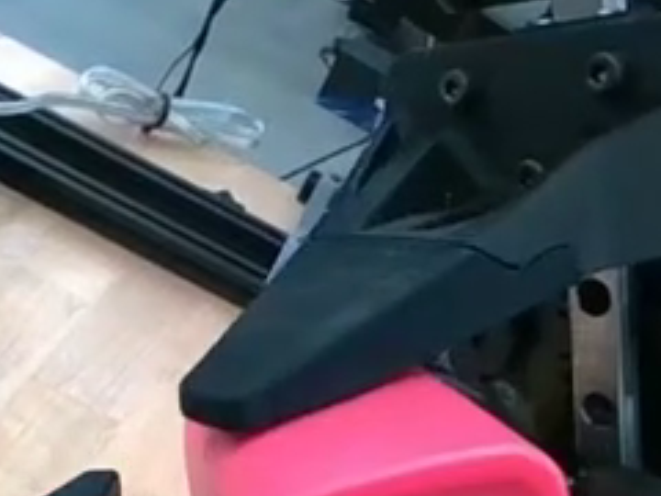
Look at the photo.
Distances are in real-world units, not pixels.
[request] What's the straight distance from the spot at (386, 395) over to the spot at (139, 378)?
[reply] 35cm
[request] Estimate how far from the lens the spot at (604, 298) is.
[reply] 15cm
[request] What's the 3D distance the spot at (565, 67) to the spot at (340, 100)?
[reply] 301cm
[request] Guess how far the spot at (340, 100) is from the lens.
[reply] 310cm
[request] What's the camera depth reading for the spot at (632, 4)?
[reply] 14cm
